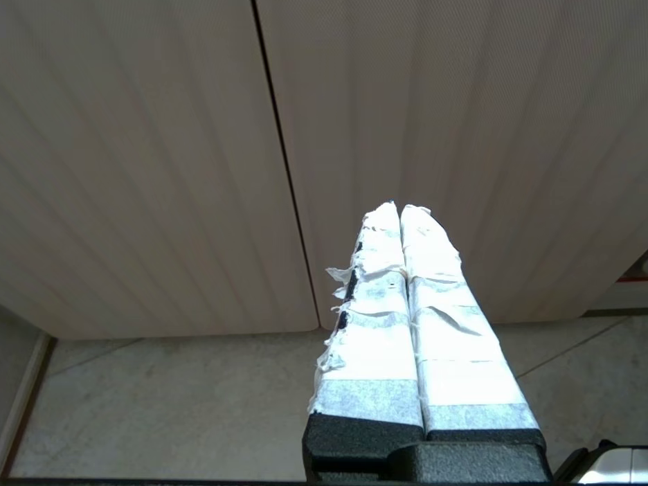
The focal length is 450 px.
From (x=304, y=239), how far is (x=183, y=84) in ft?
0.710

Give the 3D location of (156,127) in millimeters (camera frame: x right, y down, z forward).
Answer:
(-131, -91, 368)

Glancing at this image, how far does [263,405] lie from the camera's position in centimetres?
71.2

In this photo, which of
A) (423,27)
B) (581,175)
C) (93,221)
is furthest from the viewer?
(93,221)

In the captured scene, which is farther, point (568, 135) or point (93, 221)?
point (93, 221)

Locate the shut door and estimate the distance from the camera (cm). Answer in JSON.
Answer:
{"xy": [471, 133], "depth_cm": 36.5}

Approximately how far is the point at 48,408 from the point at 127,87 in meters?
0.624

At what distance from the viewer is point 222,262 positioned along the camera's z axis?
0.543 metres

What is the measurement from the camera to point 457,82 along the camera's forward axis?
32.4 cm

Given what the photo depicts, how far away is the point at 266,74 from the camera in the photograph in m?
0.325

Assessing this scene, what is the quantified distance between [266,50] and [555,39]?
0.638 feet

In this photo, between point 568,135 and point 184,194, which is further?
point 184,194

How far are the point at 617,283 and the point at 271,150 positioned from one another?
0.586 m

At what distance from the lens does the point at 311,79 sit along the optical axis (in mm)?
326

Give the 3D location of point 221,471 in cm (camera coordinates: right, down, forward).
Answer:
(-14.9, 33.2, 66.5)

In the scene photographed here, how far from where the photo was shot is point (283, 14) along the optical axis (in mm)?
286

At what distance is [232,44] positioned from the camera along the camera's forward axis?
305 mm

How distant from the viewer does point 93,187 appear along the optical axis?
43.1 centimetres
